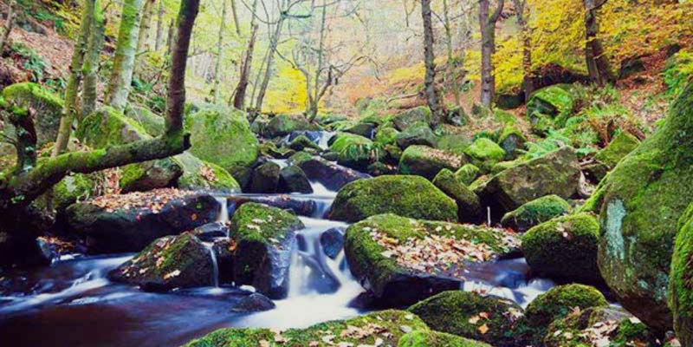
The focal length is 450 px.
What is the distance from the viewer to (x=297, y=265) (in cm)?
681

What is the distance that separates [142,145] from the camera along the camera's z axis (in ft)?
13.9

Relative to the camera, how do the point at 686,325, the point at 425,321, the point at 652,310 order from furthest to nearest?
the point at 425,321
the point at 652,310
the point at 686,325

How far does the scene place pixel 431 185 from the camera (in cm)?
859

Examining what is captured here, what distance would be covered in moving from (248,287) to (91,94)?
6.13 meters

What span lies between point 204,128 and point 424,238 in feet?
26.1

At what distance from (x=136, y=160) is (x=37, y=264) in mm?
3719

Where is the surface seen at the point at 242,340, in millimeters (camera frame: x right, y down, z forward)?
(-768, 1236, 3324)

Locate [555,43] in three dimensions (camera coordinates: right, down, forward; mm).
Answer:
(7859, -4865, 16844)

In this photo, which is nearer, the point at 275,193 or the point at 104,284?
the point at 104,284

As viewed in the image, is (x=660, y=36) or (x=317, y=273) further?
(x=660, y=36)

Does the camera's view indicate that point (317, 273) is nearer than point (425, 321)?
No

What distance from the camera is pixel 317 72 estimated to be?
1900 centimetres

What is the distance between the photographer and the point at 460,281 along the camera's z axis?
217 inches

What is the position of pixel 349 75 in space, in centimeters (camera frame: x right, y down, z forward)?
(23, -753, 3434)

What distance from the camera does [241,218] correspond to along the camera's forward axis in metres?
6.79

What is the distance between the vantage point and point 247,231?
6508 millimetres

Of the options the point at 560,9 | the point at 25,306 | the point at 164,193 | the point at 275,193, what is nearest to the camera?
the point at 25,306

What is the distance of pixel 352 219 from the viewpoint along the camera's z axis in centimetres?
845

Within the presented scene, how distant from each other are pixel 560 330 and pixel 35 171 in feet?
18.3

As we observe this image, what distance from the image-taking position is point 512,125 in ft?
44.6

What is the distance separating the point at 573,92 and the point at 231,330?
14.3 metres

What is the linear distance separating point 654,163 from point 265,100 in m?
30.6
